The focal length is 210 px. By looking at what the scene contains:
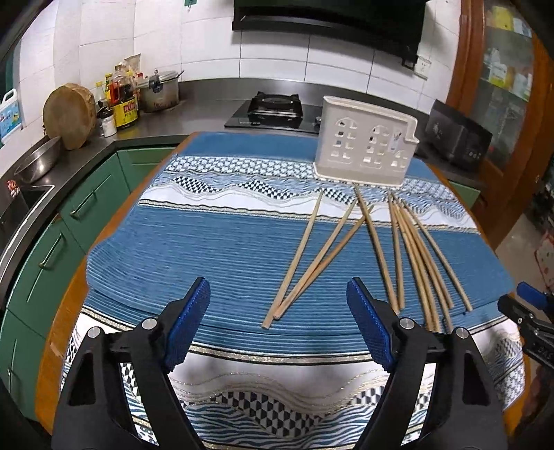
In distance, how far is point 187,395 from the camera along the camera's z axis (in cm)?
13.3

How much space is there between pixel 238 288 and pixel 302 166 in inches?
11.04

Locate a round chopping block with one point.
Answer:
(69, 116)

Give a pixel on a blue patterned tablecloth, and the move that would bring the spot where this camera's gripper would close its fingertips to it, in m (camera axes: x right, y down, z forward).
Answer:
[208,242], offset (-0.089, -0.011, 0.127)

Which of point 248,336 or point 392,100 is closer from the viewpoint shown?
point 248,336

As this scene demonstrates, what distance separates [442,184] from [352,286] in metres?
0.54

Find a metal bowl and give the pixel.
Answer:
[35, 163]

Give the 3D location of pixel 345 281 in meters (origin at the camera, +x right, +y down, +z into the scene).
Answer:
(0.076, 0.066, 0.232)

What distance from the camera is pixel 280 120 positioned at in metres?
0.70

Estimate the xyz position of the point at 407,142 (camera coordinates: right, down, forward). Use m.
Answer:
(0.236, -0.150, 0.322)

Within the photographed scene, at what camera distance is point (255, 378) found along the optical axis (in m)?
0.15

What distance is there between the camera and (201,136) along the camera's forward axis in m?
0.52

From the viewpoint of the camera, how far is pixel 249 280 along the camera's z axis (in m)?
0.23

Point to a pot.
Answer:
(159,92)

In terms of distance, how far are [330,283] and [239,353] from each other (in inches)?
4.90

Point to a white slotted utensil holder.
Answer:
(365, 152)

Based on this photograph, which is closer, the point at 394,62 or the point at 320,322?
the point at 320,322

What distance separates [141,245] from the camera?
24.1 centimetres

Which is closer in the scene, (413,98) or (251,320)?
(251,320)

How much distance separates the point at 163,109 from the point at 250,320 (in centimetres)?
104.3

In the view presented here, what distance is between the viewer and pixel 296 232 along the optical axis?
0.922ft

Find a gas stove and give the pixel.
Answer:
(274,107)

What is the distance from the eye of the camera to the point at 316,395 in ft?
0.47
